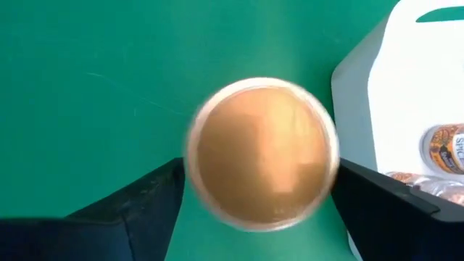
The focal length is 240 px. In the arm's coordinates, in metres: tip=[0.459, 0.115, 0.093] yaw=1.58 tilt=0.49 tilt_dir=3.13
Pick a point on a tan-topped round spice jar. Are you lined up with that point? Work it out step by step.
Tan-topped round spice jar: at (262, 151)
Where the gripper would land: (254, 171)
Offset right in the image ≈ 0.000 m
Offset up in the image ≈ 0.007 m
Image right, in the arm's axes = (cos(yaw), sin(yaw)) = (cos(1.58), sin(1.58)) = (-0.009, 1.000)
Image up, in the arm's axes = (-sin(yaw), cos(yaw)) = (-1.000, -0.009)
Move = offset right * image right + offset up * image up = 0.000 * (-0.009, 1.000) + 0.007 * (-1.000, -0.009) = (-0.007, 0.000) m
Target = tip + move = (0.459, 0.115) + (-0.007, 0.000) = (0.452, 0.115) m
Length of the move = sqrt((-0.007)^2 + 0.000^2) = 0.007 m
Lined up (within 0.02 m)? 0.007 < 0.02, so yes
